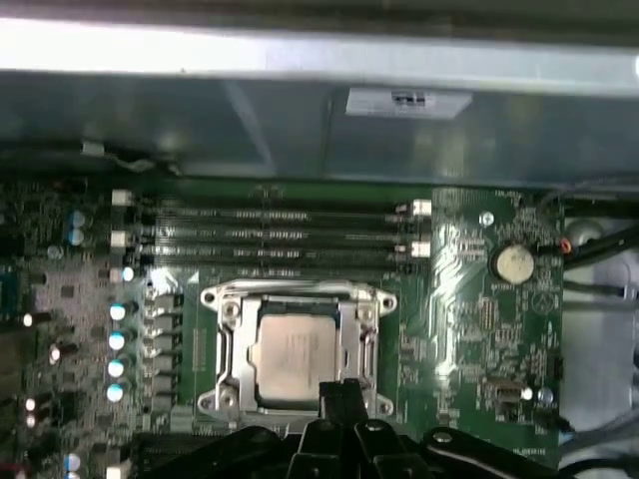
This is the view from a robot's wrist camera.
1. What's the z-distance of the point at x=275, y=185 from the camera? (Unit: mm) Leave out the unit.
208
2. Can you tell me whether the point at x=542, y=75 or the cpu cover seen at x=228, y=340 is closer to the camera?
point at x=542, y=75
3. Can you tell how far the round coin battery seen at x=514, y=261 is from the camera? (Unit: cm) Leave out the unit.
20.7
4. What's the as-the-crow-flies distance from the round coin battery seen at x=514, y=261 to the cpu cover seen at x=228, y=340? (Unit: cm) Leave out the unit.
15.5
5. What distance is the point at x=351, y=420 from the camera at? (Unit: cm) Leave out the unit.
12.1
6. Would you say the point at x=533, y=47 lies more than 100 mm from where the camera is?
No.
